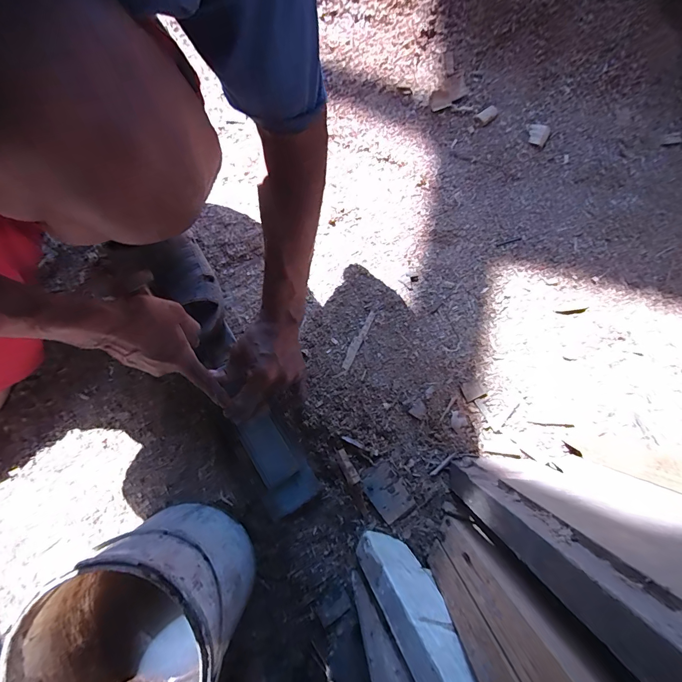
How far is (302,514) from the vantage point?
20.77 inches

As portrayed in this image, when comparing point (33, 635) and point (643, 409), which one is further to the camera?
point (643, 409)

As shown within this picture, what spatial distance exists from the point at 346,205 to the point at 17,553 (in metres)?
0.704

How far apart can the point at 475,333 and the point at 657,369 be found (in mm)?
288

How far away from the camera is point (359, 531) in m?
0.526

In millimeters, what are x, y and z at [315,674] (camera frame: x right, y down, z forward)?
(-33, 430, 484)

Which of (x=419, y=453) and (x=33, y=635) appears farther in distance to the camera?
(x=419, y=453)

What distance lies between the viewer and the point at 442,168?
2.178 feet

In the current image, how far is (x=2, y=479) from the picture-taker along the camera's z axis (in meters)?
0.539

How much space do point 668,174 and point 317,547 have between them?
0.864 meters

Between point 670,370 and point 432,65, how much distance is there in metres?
0.643

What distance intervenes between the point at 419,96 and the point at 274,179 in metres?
0.409

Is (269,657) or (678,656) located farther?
(269,657)

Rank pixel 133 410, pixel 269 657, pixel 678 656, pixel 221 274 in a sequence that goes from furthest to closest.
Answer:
1. pixel 221 274
2. pixel 133 410
3. pixel 269 657
4. pixel 678 656

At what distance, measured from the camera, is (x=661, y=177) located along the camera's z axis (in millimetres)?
674

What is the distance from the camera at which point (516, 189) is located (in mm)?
660

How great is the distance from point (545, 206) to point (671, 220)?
8.72 inches

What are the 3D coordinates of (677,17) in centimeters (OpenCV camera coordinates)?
(60.1, -57.7, 67.1)

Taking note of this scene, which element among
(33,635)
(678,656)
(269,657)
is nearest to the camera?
(678,656)

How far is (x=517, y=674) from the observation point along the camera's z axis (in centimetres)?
27.8

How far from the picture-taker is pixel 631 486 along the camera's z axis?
1.332 ft

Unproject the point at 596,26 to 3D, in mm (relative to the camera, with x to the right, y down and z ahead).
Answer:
(429, -527, 630)

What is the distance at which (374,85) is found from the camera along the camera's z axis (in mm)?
662
